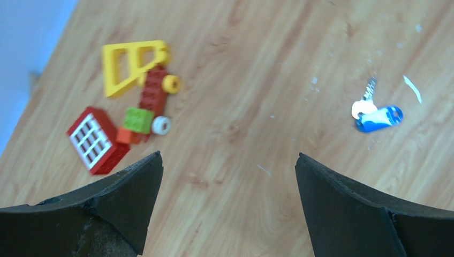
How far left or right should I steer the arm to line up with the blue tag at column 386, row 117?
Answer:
I'd say 0.176 meters to the right.
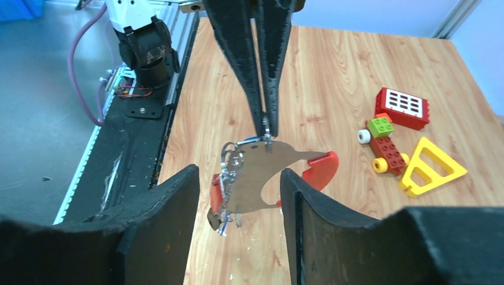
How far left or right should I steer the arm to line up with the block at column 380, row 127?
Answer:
I'd say 0.248 meters to the right.
